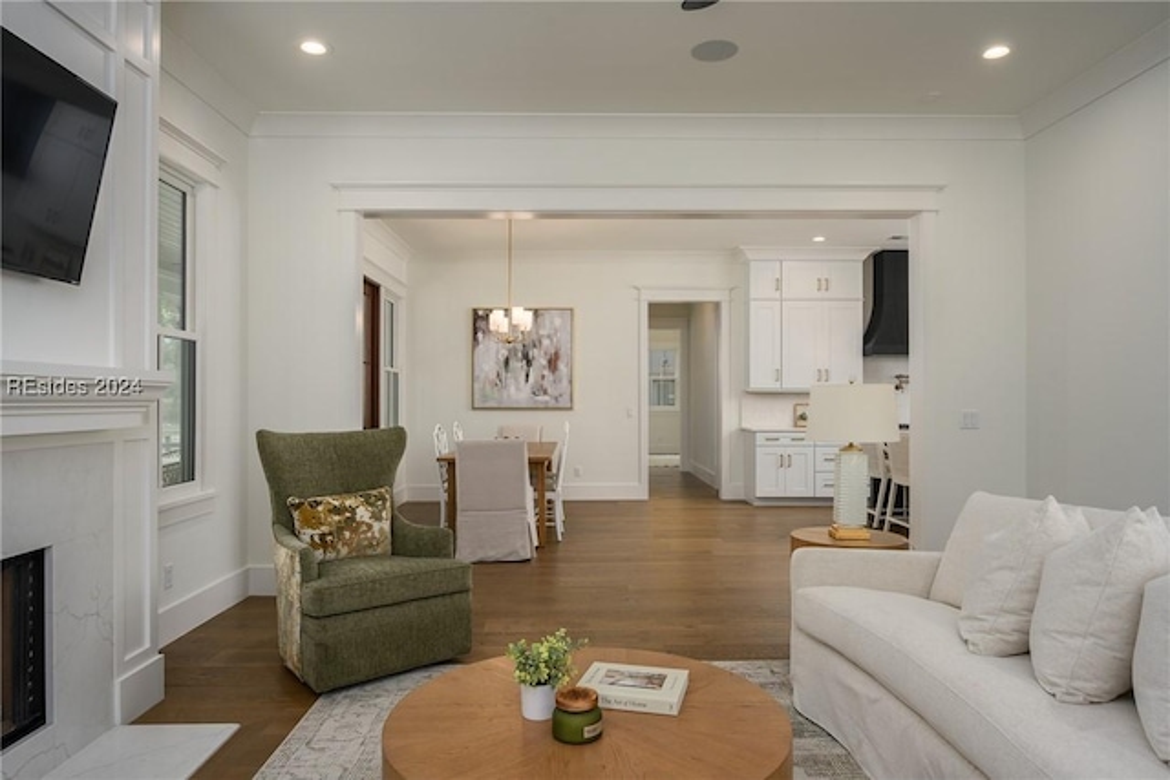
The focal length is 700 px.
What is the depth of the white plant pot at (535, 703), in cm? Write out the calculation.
Edge pixels: (537, 685), (537, 721)
Real size ≈ 8.7 cm
Apparent size = 721 − 685 = 36 px
Depth = focal length × real size ÷ apparent size = 700 × 8.7 ÷ 36 = 169.2 cm
